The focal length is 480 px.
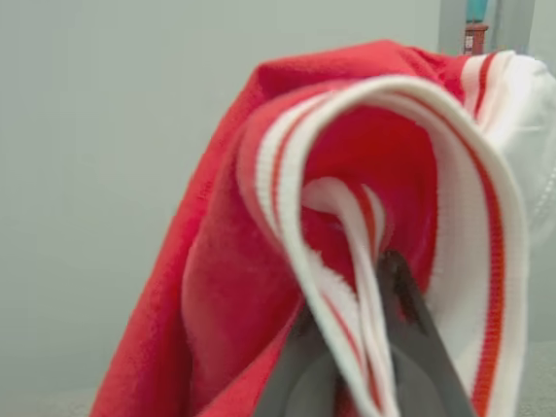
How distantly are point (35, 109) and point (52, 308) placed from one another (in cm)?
23.7

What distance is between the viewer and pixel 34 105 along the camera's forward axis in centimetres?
52.3

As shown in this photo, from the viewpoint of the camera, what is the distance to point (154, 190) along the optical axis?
555mm

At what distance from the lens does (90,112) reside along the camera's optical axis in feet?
1.727

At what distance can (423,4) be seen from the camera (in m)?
0.493

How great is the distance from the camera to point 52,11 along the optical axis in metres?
0.494

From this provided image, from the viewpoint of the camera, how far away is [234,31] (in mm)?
501

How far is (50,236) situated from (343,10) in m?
0.408

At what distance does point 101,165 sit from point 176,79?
0.412 feet

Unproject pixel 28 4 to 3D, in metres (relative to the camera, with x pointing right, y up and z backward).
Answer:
(-0.233, 0.193, -0.492)

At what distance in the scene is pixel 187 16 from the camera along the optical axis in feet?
1.627

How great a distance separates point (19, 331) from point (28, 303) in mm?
44

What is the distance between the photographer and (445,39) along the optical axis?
0.505 meters

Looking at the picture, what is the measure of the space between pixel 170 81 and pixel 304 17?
153 millimetres

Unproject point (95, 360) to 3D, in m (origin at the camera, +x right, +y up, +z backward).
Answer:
(-0.230, -0.194, -0.629)

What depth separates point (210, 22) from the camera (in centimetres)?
49.9

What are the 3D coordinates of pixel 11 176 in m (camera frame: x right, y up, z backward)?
(-0.281, 0.033, -0.548)
